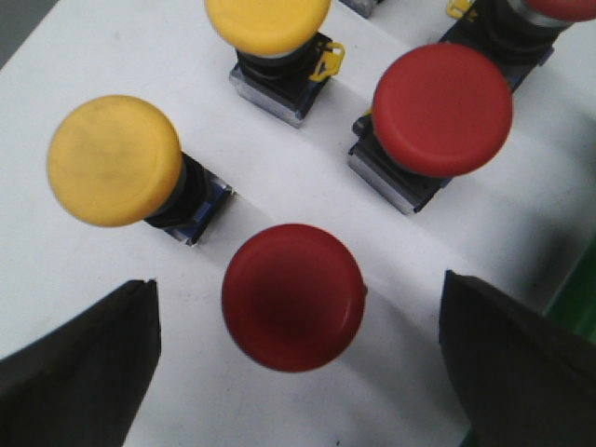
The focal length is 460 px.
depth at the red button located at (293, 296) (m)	0.119
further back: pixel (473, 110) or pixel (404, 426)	pixel (404, 426)
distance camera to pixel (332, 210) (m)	0.198
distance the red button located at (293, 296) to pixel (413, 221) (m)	0.094
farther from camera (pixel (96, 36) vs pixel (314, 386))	pixel (96, 36)
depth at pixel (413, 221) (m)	0.196
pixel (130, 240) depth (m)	0.200
